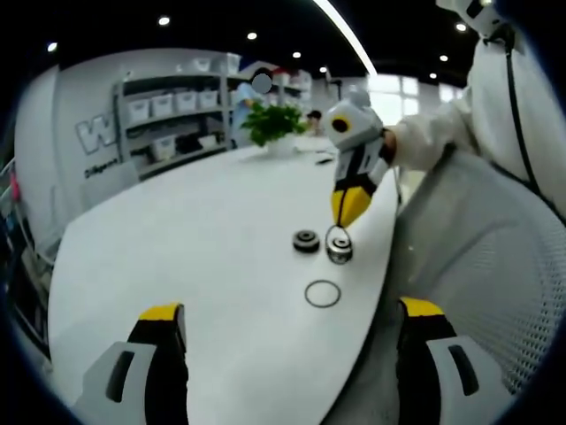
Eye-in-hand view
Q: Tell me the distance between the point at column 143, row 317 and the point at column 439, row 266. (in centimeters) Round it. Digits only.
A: 28
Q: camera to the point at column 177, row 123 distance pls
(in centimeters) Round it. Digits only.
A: 216
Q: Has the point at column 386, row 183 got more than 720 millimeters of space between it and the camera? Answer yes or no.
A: No.
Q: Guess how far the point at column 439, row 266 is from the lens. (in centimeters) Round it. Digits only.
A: 17
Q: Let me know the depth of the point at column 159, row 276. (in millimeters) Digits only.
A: 241
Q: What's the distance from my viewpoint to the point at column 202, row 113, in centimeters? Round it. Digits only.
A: 227
